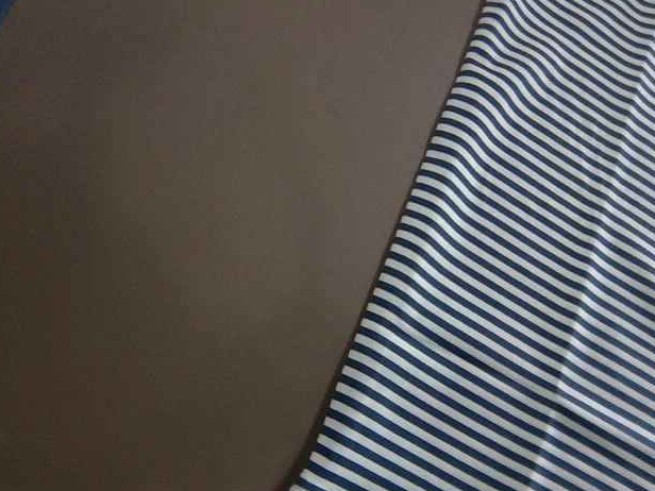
**Question:** What's the camera's distance to the point at column 67, row 368? (Unit: cm) Digits only.
**Answer:** 18.7

**Question:** How far is the point at column 568, row 32 from me, looking through this camera? (Unit: cm) Digits only.
**Answer:** 32.5

**Question:** Estimate how far from the lens the point at column 131, row 56 is. (Unit: cm) Digits only.
**Answer:** 21.7

**Question:** Is the separation between the point at column 422, row 425 and the camera under 50 cm? (Y/N)
**Answer:** Y.

**Question:** Find the distance between the point at column 492, row 469 and the camera. (Unit: cm) Digits only.
**Answer:** 22.9

**Question:** Would the point at column 457, row 289 be more than 42 cm from the camera in this shot? (Y/N)
**Answer:** N.

**Question:** The point at column 457, row 289 is how far from the point at column 492, row 469? (Unit: cm) Digits only.
**Answer:** 8.5

**Question:** How far away from the viewer does the point at column 155, row 50 sit? (Unit: cm) Digits only.
**Answer:** 22.0

